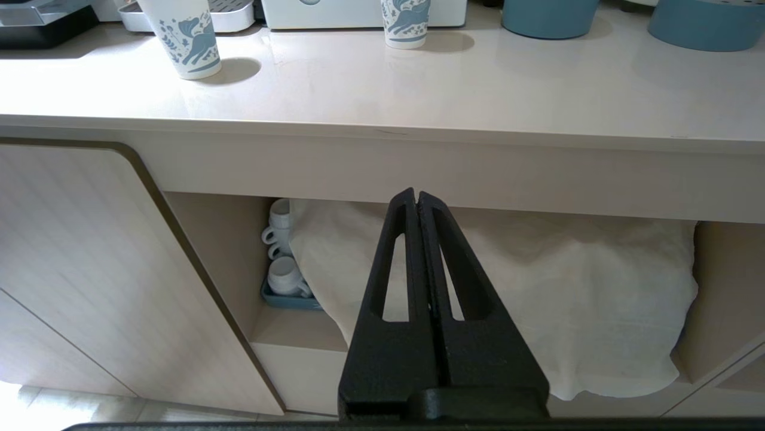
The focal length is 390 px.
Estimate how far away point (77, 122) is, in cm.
40.4
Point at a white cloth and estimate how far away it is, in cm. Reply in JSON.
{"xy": [590, 276], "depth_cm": 62.6}
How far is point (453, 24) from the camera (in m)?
0.533
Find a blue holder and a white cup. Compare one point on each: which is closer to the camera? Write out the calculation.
Blue holder: pixel (538, 18), depth: about 49.3 cm
White cup: pixel (288, 285), depth: about 76.5 cm
Compare the depths: 49.3 < 76.5
Answer: blue holder
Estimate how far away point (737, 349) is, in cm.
58.3
